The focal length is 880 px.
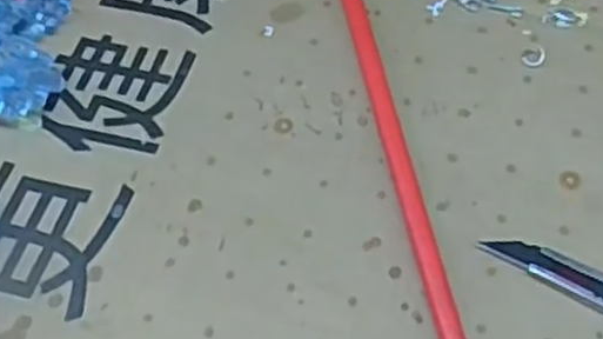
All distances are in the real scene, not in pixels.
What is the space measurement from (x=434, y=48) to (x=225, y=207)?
0.100 m

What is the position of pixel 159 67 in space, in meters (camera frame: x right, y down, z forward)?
(-0.052, -0.037, 0.330)

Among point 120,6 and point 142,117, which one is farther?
point 120,6

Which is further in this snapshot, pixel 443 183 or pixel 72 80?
pixel 72 80

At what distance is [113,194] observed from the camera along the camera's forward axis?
0.300 meters

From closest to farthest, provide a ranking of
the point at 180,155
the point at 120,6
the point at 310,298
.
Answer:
the point at 310,298 < the point at 180,155 < the point at 120,6

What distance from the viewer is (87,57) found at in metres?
0.335

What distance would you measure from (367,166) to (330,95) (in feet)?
0.110

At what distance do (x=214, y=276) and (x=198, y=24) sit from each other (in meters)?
0.108

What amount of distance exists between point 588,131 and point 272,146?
11.0 cm

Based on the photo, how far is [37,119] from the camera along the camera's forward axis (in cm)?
31.8

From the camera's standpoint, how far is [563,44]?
1.059 ft

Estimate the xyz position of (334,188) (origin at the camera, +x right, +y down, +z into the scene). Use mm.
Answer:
(11, 7, 295)

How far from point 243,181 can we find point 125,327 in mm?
62

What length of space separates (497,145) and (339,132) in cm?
5.5

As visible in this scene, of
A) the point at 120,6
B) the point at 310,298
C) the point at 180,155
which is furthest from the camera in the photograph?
the point at 120,6

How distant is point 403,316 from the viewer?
0.875 feet

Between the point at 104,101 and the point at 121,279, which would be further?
the point at 104,101

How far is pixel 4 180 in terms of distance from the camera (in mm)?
304

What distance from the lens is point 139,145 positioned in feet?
1.017

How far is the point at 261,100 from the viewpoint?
0.318 metres

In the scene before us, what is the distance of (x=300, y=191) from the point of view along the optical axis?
295mm

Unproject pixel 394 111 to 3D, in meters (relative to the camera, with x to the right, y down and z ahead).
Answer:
(0.033, -0.021, 0.310)
